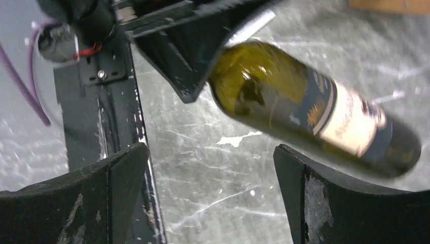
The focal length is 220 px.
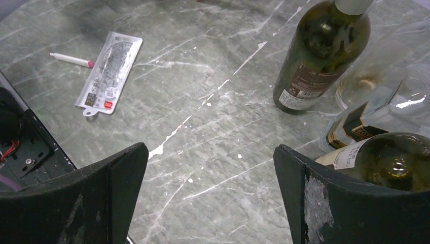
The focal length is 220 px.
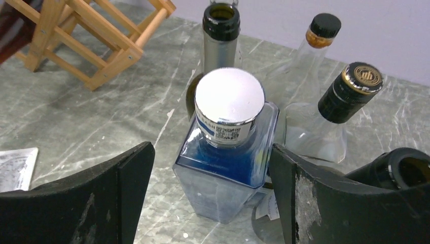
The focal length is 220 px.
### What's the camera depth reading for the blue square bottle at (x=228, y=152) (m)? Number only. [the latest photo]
0.134

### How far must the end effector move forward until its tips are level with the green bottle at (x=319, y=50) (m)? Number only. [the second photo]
0.122

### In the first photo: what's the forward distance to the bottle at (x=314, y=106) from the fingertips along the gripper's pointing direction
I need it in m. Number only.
0.042

